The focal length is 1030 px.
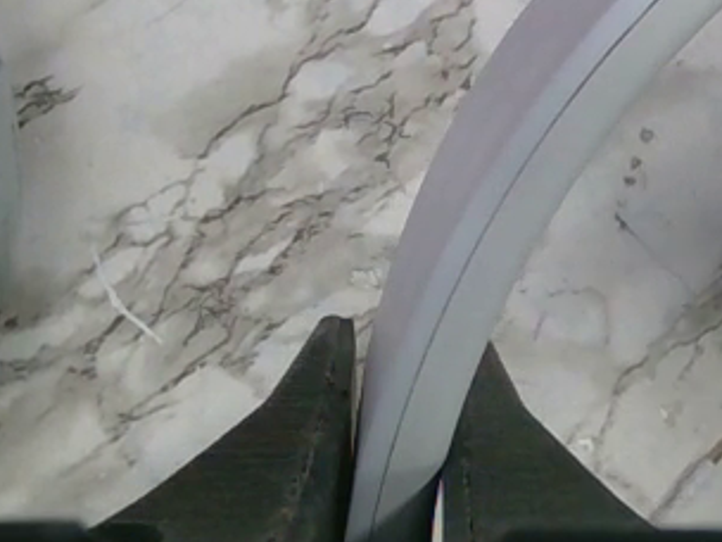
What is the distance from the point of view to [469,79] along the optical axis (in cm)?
37.3

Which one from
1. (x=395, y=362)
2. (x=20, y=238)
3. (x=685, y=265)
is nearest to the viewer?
(x=395, y=362)

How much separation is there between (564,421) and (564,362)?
0.071 ft

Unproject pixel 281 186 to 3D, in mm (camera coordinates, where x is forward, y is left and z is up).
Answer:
(361, 27, 30)

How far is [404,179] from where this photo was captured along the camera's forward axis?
368mm

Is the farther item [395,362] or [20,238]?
[20,238]

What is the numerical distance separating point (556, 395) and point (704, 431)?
6.1 cm

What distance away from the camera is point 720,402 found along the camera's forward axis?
385 millimetres

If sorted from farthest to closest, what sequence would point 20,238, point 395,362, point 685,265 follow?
1. point 685,265
2. point 20,238
3. point 395,362

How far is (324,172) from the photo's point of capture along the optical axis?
36.3 cm

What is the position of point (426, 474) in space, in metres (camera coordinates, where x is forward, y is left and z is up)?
(0.093, -0.006, -0.018)

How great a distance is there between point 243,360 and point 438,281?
10.74 inches

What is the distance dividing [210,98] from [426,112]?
0.08 metres

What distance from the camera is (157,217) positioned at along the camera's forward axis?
13.91 inches

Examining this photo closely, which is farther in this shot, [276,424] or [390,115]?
[390,115]

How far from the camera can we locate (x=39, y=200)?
1.140 feet

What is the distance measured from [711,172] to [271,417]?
323 millimetres

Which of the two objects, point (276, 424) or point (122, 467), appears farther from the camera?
point (122, 467)

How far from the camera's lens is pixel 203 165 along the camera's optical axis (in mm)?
356

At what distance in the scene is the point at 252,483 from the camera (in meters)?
0.09

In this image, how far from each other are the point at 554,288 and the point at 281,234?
0.334 feet

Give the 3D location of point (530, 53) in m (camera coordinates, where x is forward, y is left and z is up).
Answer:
(0.092, -0.016, 0.020)

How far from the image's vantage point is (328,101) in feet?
1.20
